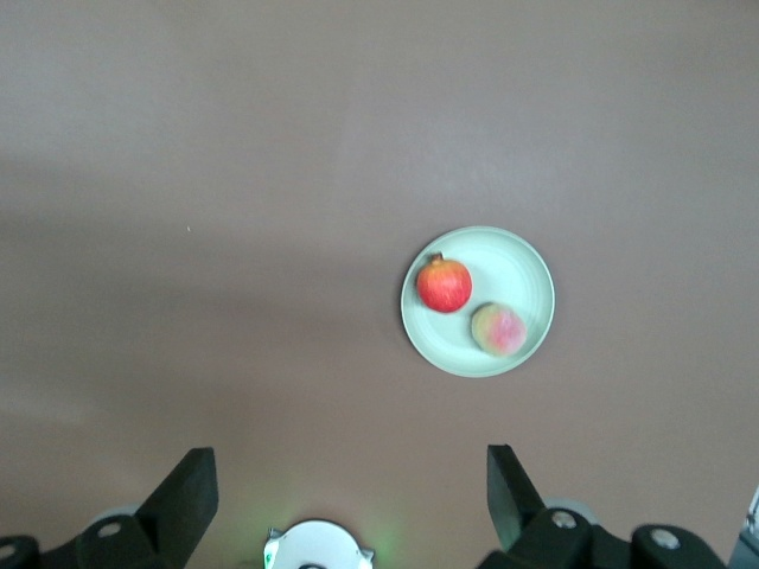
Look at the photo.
> I need the width of the pomegranate located at (x=444, y=286). (in mm)
75 millimeters.
> Measure how far the green plate located at (x=516, y=255) and the pomegranate located at (x=444, y=286) are from each other. (in mm)
135 millimeters.
